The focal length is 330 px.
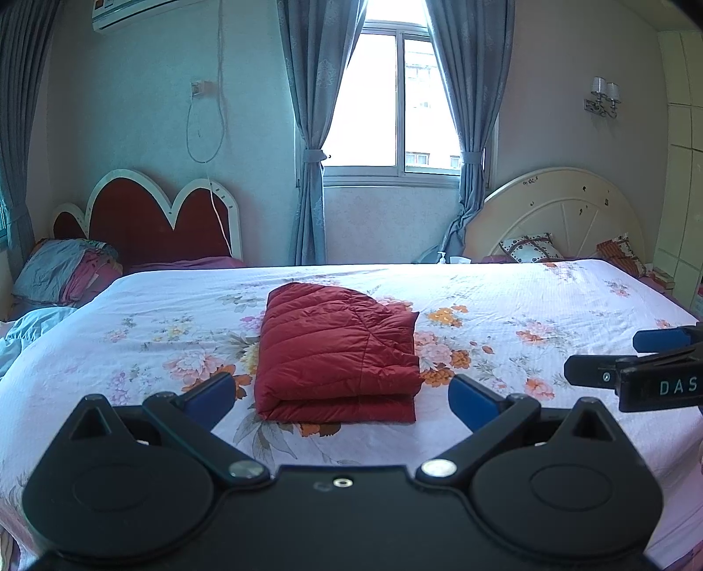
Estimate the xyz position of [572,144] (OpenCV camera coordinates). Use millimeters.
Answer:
(1469, -994, 1540)

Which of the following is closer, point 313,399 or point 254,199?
point 313,399

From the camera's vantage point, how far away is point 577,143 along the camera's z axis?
1534mm

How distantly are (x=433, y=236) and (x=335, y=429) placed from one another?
159.2 centimetres

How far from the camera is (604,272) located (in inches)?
35.15

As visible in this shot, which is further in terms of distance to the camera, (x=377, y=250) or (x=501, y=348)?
(x=377, y=250)

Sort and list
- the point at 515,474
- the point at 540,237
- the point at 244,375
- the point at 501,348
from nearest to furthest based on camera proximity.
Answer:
the point at 515,474
the point at 244,375
the point at 501,348
the point at 540,237

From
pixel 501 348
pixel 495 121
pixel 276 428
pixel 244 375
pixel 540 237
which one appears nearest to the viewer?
pixel 276 428

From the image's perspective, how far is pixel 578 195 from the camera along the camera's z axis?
1.636m

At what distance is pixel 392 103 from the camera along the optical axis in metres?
1.510

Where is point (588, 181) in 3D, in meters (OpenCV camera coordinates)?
(1.616, -0.777, 1.596)

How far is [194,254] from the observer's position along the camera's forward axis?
1612mm

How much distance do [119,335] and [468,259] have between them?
5.298ft

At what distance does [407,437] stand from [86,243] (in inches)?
71.01

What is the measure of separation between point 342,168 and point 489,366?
1408 mm

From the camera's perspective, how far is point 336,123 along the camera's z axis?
60.61 inches

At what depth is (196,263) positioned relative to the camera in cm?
159.5

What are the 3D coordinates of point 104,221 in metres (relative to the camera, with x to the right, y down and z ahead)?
(-1.349, -0.444, 1.451)

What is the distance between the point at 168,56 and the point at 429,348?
1.852 metres

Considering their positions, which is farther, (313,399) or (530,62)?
(530,62)

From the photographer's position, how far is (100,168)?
1380 millimetres

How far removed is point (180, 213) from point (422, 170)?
1329 millimetres

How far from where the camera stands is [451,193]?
66.92 inches
